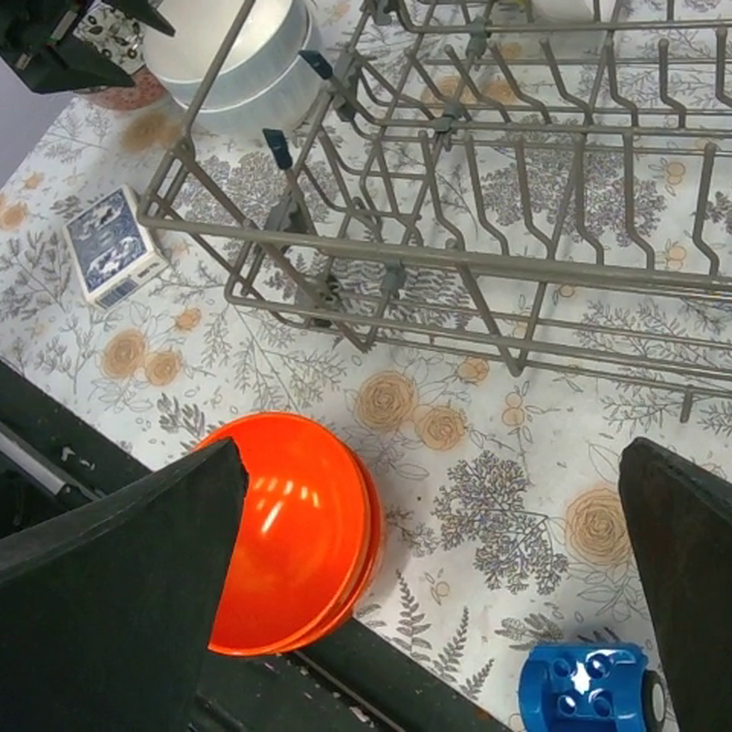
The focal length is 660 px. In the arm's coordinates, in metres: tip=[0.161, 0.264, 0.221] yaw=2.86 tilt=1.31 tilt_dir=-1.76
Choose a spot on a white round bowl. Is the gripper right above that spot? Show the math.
White round bowl: at (263, 52)
Going straight down, the gripper lands at: (566, 573)
Error right in the picture ≈ -0.155 m
Error up in the picture ≈ 0.321 m
Picture right, in the arm's axes = (cos(yaw), sin(yaw)) = (cos(2.86), sin(2.86)) = (-0.961, 0.278)
Picture up, in the arm's axes = (-sin(yaw), cos(yaw)) = (-0.278, -0.961)
Move = error right × picture right + error up × picture up = -0.155 × (-0.961, 0.278) + 0.321 × (-0.278, -0.961) = (0.060, -0.352) m
New position = tip + move = (0.161, 0.264) + (0.060, -0.352) = (0.221, -0.088) m
Distance to move = √(0.060² + (-0.352)²) = 0.357 m
Lined up (within 0.02 m)? 0.357 ≥ 0.02, so no
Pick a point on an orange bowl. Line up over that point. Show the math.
Orange bowl: at (299, 560)
Going straight down, the gripper lands at: (566, 573)
Error right in the picture ≈ -0.124 m
Error up in the picture ≈ 0.005 m
Picture right, in the arm's axes = (cos(yaw), sin(yaw)) = (cos(2.86), sin(2.86)) = (-0.961, 0.278)
Picture up, in the arm's axes = (-sin(yaw), cos(yaw)) = (-0.278, -0.961)
Move = error right × picture right + error up × picture up = -0.124 × (-0.961, 0.278) + 0.005 × (-0.278, -0.961) = (0.118, -0.039) m
New position = tip + move = (0.161, 0.264) + (0.118, -0.039) = (0.279, 0.225) m
Distance to move = √(0.118² + (-0.039)²) = 0.124 m
Lined up already (within 0.02 m)? 0.124 ≥ 0.02, so no
